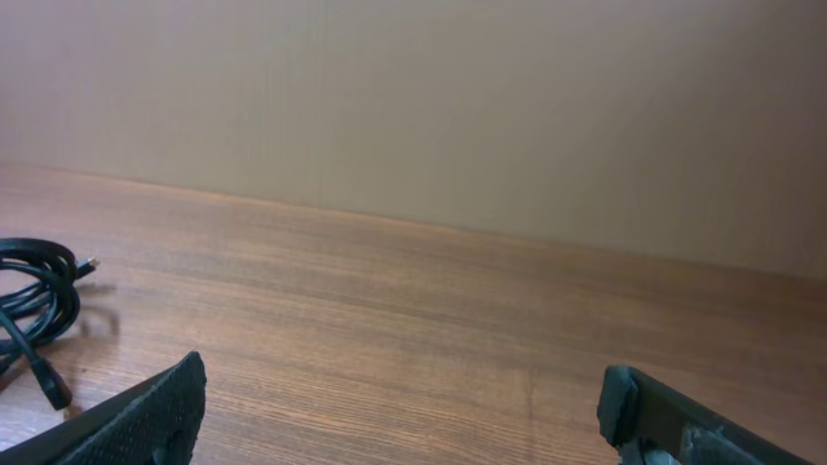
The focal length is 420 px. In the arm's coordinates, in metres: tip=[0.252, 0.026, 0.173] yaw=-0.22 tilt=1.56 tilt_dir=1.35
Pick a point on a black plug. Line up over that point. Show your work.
Black plug: pixel (53, 385)
Where the gripper would land: below the image
Error right in the image ≈ -0.228 m
Error up in the image ≈ 0.140 m
Image right, in the arm's axes = (cos(yaw), sin(yaw)) = (cos(-0.22), sin(-0.22)) = (0.976, -0.218)
Image up, in the arm's axes = (-sin(yaw), cos(yaw)) = (0.218, 0.976)
Move = error right * image right + error up * image up = -0.228 * (0.976, -0.218) + 0.140 * (0.218, 0.976) = (-0.192, 0.186) m
Target = tip + move = (0.252, 0.026) + (-0.192, 0.186) = (0.060, 0.212) m
Distance to move = sqrt((-0.192)^2 + 0.186^2) = 0.267 m
Lined up to begin with (within 0.02 m)? 0.267 >= 0.02, so no
